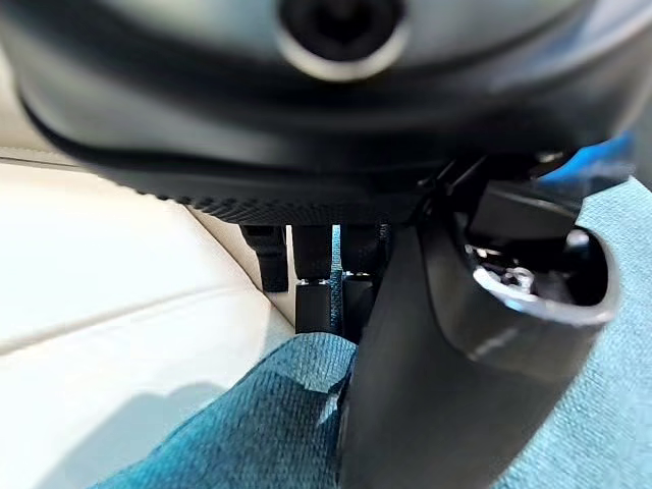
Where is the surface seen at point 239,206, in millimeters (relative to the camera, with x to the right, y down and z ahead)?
(-23, -12, 71)

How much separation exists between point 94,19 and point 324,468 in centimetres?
10.4

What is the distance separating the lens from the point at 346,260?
0.13 metres

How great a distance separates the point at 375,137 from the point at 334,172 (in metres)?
0.01

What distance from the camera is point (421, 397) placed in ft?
0.21

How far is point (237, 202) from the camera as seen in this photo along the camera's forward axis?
0.07 meters

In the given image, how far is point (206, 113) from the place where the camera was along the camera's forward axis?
0.05 m

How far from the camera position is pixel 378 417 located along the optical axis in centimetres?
7.6

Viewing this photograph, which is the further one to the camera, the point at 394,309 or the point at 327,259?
the point at 327,259

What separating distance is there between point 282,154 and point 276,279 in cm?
9.9

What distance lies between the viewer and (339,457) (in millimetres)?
87

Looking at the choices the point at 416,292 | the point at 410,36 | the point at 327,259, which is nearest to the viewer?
the point at 410,36

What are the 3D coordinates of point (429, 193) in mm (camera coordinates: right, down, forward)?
(19, -14, 67)

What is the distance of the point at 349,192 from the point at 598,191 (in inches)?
2.04

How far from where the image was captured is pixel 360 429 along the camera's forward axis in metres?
0.08

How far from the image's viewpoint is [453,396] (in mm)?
61
